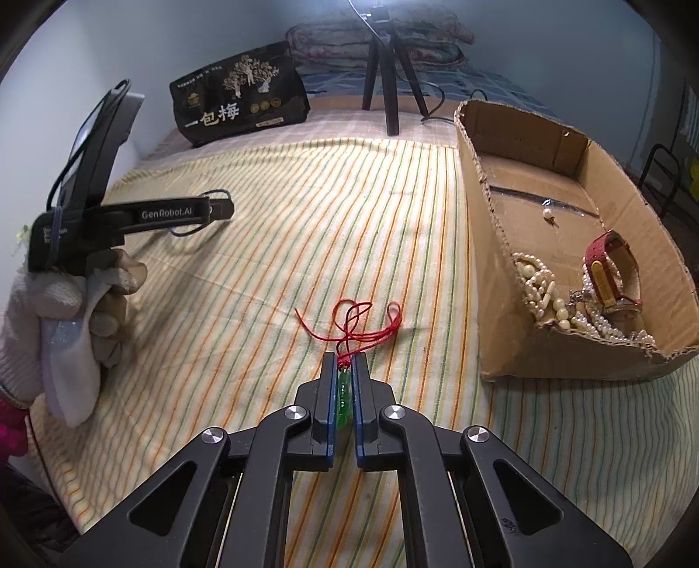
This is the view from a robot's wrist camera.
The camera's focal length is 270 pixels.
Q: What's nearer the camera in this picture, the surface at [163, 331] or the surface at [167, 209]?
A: surface at [167, 209]
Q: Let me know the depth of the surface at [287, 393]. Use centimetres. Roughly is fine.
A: 13
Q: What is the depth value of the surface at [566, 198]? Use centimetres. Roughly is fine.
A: 19
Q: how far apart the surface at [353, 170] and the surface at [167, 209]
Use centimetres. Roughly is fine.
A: 18
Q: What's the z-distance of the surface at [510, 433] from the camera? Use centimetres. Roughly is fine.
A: 10
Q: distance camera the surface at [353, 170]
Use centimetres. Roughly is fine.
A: 25
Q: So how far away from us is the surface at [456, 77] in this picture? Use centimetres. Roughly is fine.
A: 68
